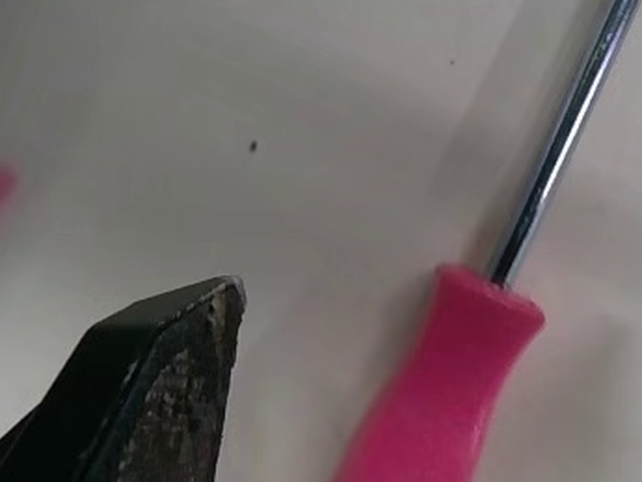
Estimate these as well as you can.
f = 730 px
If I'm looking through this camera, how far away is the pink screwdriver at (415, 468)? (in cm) It's roughly 12 centimeters from the lens.
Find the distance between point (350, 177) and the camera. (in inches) It's roughly 5 inches from the lens.
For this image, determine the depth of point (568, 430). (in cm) It's roughly 12 centimeters from the lens.
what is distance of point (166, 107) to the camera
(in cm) 12 centimeters, roughly.
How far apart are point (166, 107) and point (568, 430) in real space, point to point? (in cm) ~8 centimeters
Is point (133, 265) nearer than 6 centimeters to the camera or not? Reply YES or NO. NO.
